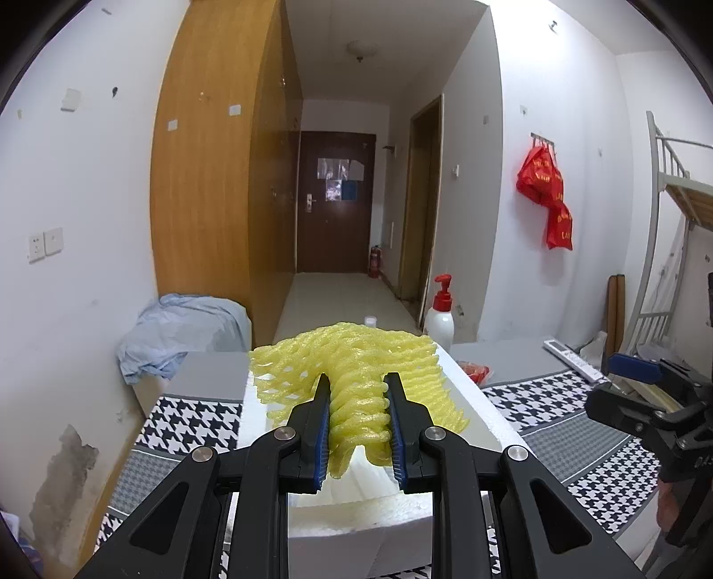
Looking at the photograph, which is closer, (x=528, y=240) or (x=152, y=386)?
(x=152, y=386)

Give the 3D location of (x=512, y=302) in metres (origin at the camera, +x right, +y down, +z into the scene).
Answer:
(0.916, -0.046, 1.458)

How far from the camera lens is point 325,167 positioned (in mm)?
3394

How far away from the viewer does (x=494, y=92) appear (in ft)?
3.419

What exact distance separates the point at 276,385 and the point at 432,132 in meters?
2.870

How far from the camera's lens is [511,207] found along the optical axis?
1.239 metres

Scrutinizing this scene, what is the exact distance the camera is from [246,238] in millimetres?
1249

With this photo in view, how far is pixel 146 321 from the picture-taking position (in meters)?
1.052

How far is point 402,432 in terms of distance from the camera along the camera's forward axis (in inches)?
3.02

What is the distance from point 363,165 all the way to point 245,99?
107.81 inches

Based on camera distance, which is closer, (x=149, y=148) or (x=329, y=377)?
(x=329, y=377)

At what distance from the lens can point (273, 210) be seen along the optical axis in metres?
1.890

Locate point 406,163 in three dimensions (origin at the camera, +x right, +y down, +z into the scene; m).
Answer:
(0.514, -1.571, 2.622)

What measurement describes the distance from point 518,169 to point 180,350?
183.3 cm

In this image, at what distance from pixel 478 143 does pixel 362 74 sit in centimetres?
191.7

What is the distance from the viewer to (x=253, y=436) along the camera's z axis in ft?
0.473

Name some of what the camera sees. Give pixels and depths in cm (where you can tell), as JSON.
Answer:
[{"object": "yellow foam net", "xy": [357, 379]}, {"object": "open white foam box", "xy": [481, 410], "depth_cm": 17.6}]

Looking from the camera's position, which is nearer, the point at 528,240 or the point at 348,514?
the point at 348,514
